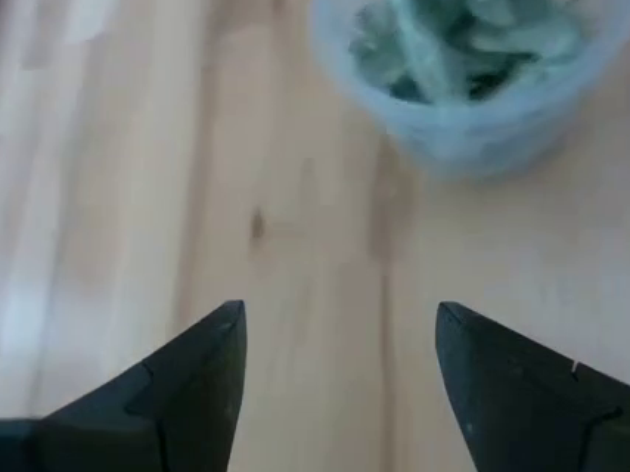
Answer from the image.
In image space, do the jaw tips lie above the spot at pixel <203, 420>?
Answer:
Yes.
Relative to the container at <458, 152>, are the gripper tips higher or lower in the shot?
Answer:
The gripper tips are lower in the shot.
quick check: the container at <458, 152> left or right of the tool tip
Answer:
I'm going with right.
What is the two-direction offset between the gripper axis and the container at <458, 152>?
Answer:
Move 5.4 cm to the right and 2.3 cm up.
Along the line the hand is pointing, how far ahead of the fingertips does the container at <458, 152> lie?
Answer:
The container at <458, 152> is 9.7 cm ahead.
